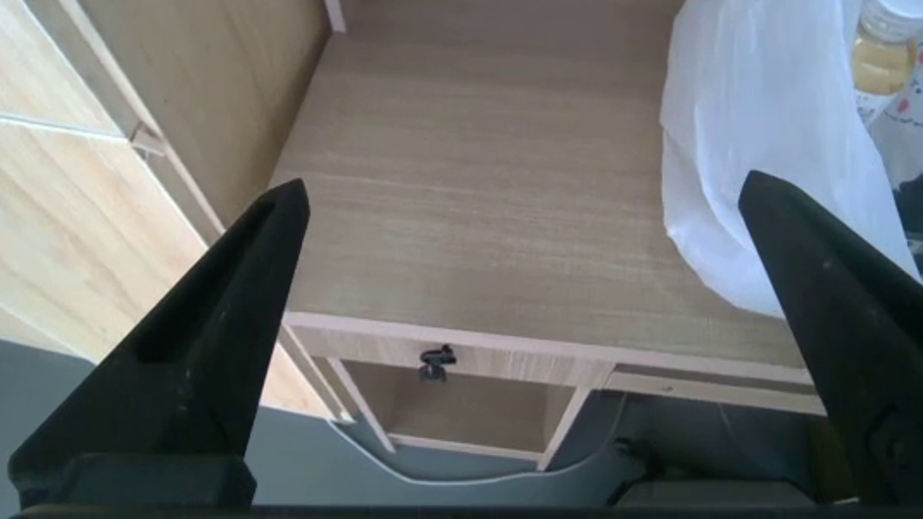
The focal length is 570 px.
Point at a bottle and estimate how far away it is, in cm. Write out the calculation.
Location: (901, 7)
Edges: (855, 41), (913, 64)
Apparent size = sqrt((913 - 855)^2 + (64 - 41)^2) = 62 px
Real size: about 4.1 cm
Depth = focal length * real size / apparent size = 570 * 4.1 / 62 = 37.7 cm
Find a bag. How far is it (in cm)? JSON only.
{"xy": [758, 111], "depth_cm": 37.2}
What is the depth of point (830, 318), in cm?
9.7
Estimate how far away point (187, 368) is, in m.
0.080
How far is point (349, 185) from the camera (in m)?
0.481
